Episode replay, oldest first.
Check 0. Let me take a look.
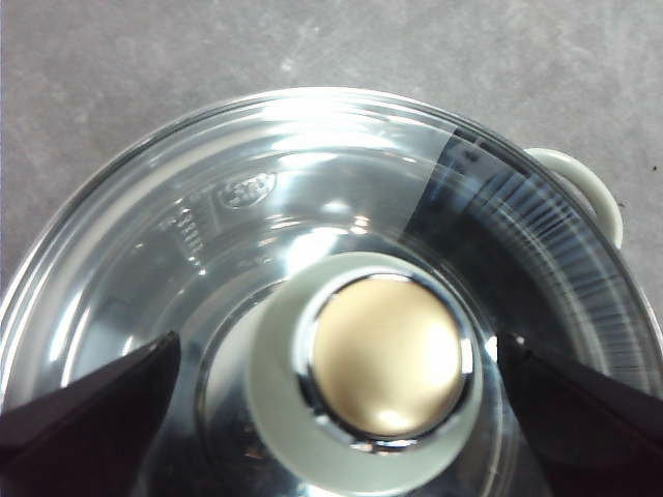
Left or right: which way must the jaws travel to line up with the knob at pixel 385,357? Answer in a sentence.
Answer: Measured against the claw, the knob at pixel 385,357 lies right.
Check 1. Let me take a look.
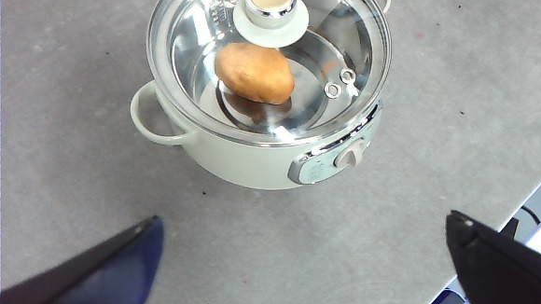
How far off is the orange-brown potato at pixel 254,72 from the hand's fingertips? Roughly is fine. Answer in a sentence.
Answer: The orange-brown potato at pixel 254,72 sits 13 inches from the gripper's fingertips.
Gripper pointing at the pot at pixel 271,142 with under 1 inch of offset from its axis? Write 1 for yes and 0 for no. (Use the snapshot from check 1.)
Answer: 0
